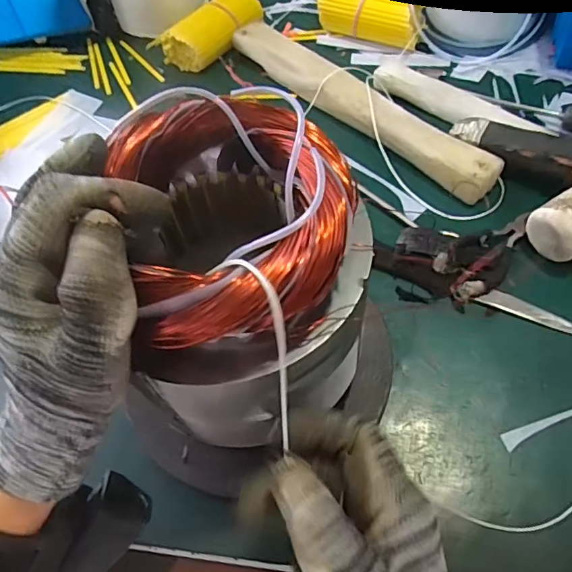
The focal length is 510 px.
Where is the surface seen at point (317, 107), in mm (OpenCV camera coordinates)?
(32, -181, 520)

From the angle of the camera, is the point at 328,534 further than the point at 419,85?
No

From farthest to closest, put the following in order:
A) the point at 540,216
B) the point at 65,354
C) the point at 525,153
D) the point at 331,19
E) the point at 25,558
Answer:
the point at 331,19 → the point at 525,153 → the point at 540,216 → the point at 25,558 → the point at 65,354

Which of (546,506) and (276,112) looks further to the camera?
(546,506)

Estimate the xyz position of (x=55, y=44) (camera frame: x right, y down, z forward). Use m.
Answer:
(-0.286, -0.301, 0.637)

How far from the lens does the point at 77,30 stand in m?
0.612

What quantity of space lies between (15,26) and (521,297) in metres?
0.620

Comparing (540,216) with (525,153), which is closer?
(540,216)

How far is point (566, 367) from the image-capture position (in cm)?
37.2

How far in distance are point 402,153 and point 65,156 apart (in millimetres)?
329

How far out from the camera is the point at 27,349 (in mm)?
193

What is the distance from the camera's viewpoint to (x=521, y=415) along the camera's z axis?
357 millimetres

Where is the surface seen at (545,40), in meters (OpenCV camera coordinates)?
(0.284, -0.268, 0.560)

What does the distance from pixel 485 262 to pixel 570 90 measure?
9.93 inches

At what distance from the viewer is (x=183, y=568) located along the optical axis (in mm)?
525

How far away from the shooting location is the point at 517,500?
326 mm

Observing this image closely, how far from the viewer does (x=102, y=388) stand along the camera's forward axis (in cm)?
20.1

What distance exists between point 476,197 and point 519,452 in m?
0.216

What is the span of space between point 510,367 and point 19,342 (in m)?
0.325

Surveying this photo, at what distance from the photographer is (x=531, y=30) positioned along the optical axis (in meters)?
0.564

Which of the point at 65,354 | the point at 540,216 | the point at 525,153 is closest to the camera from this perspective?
the point at 65,354

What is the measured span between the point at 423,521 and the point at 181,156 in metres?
0.209

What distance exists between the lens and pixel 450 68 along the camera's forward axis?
559 millimetres
